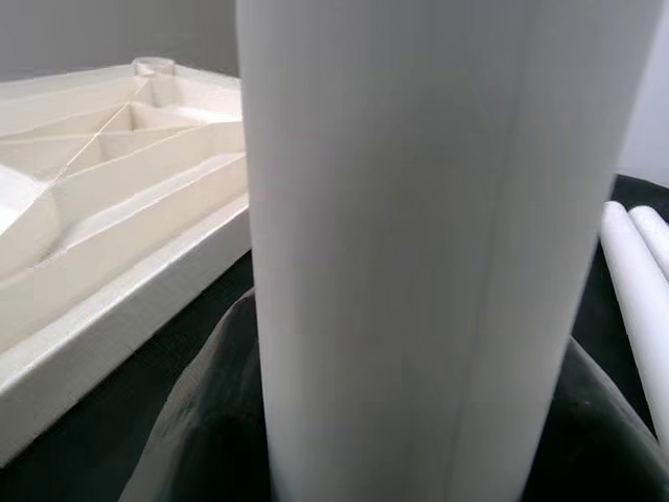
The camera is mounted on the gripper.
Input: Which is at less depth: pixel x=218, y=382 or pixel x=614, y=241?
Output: pixel x=218, y=382
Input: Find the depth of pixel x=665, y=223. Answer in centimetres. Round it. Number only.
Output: 32
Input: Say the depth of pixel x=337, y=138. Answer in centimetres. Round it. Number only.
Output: 5
